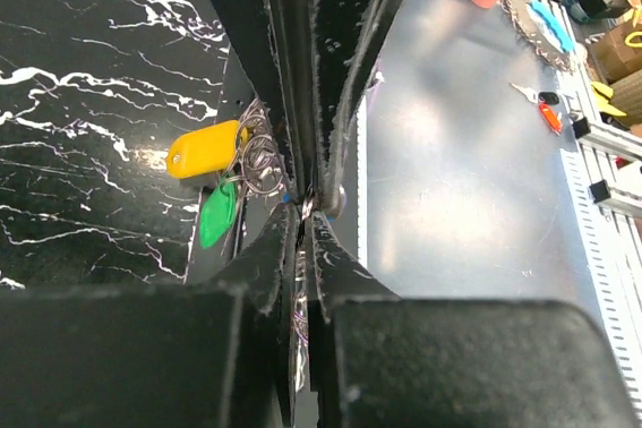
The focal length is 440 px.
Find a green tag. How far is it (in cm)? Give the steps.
Pixel: (219, 213)
Endpoints: (201, 212), (234, 216)
Apparent size = √((234 - 201)² + (216 - 212)²) = 33 px
Actual size ≈ 3.0 cm
Depth = focal length × actual size / apparent size = 440 × 3.0 / 33 = 40.0 cm
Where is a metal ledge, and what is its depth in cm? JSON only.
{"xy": [467, 203], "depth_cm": 53.3}
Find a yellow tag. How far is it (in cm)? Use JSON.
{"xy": [204, 151], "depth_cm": 39.0}
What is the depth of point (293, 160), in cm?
13.0
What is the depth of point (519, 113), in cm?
65.7
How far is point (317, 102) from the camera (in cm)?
11.3
